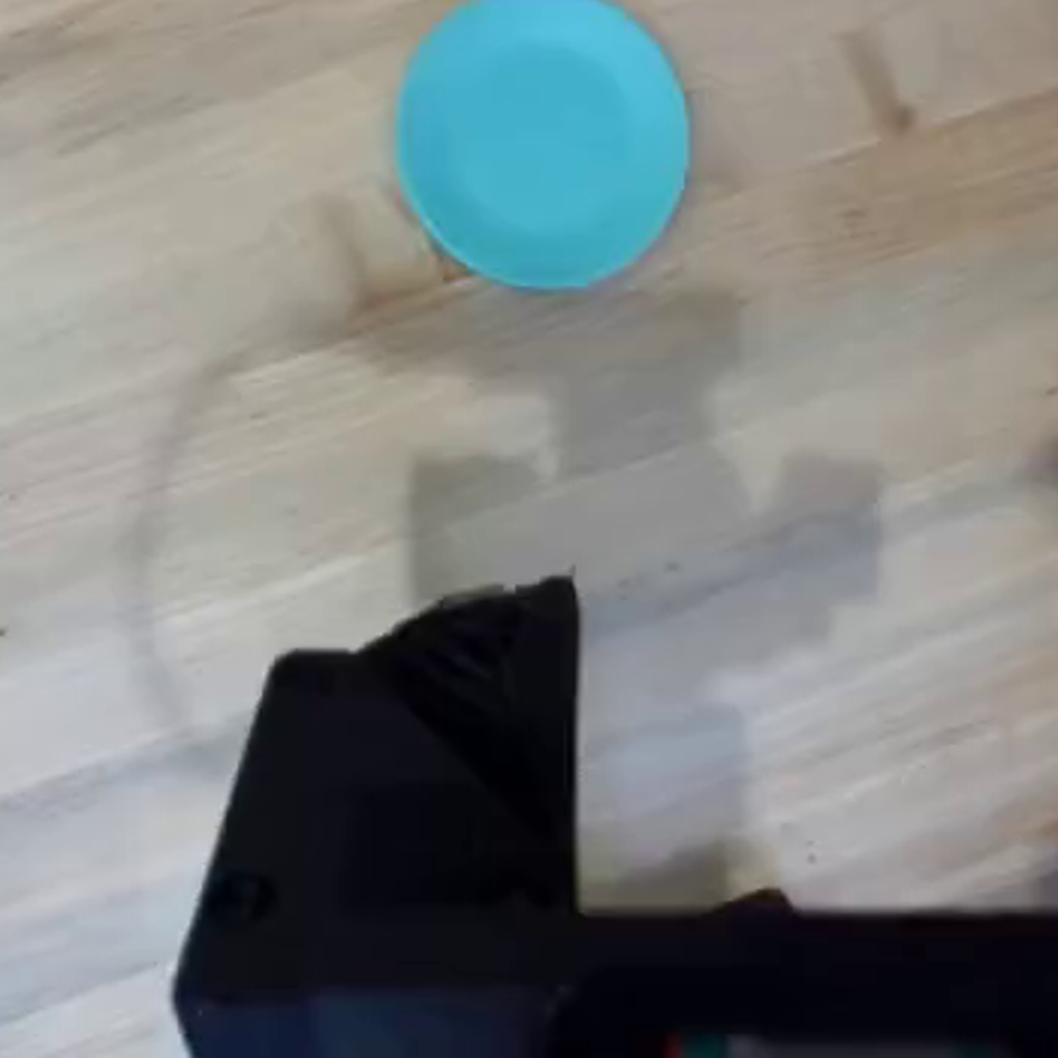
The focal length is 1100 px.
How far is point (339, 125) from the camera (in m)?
0.430
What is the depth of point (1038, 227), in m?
0.460
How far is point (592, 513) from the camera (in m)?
0.456
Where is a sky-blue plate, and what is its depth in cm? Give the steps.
Pixel: (544, 107)
Edge pixels: (396, 137), (688, 137)
Size in the image = 688 - 396 = 292 px
True size ≈ 11.5 cm
Distance from the camera = focal length · true size / size in the image = 1100 · 11.5 / 292 = 43.3 cm
